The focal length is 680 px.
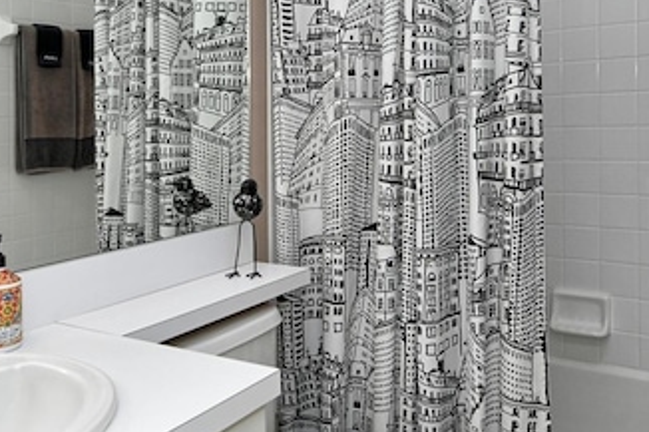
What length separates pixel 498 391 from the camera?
5.77 ft

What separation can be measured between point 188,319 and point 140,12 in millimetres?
710

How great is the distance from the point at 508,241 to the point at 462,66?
0.45 metres

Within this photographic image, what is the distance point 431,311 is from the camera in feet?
5.80

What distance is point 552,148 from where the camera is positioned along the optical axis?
2428mm

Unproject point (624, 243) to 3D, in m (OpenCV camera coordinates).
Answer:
(0.97, 0.08, 2.35)

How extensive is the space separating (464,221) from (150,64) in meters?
0.88

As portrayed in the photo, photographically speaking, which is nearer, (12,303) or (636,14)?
(12,303)

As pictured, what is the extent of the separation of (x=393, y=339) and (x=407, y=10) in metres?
0.86

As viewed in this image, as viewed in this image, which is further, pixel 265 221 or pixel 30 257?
pixel 265 221

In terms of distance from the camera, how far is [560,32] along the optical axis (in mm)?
2364

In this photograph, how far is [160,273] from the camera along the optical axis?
5.32 ft

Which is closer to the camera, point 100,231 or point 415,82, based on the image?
point 100,231

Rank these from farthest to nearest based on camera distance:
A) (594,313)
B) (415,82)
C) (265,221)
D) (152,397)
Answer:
(594,313), (265,221), (415,82), (152,397)

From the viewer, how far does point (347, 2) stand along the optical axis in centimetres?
182

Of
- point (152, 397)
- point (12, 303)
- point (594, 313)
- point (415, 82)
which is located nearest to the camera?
point (152, 397)

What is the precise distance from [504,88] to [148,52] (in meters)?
0.85

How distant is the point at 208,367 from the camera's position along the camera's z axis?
1.10 m

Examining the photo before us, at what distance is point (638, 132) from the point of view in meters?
2.28

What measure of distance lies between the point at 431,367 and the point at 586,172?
1010 mm

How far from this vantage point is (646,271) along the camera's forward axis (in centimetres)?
233

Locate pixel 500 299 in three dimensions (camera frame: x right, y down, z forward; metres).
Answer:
(0.42, 0.19, 1.72)

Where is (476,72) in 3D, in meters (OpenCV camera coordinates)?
(0.37, -0.35, 1.66)
